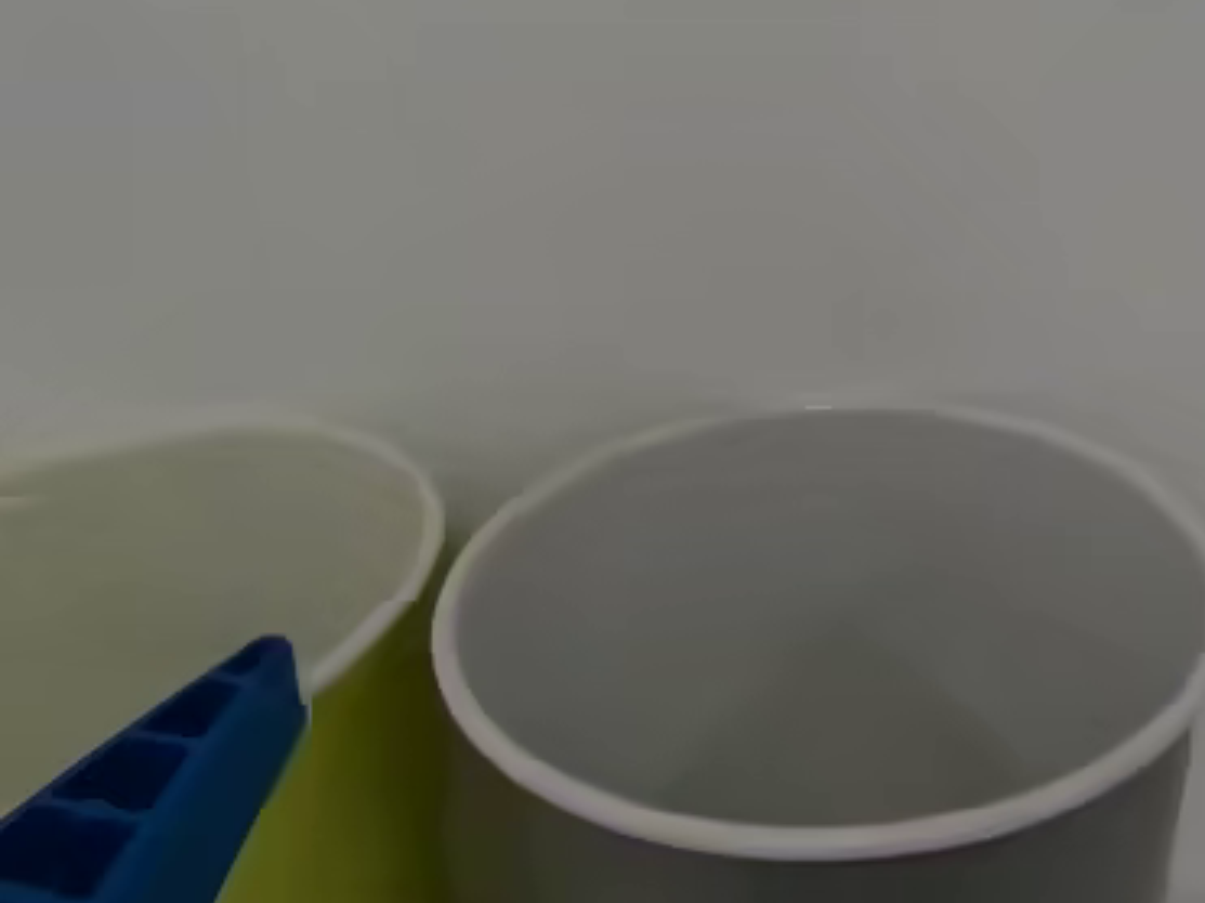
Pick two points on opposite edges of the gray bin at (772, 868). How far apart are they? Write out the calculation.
Actual size ≈ 15.3 cm
Edge pixels: (534, 868), (1164, 868)
Apparent size = 1164 − 534 = 630 px
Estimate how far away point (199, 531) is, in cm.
45.0
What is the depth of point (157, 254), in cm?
44.1
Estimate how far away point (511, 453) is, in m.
0.458
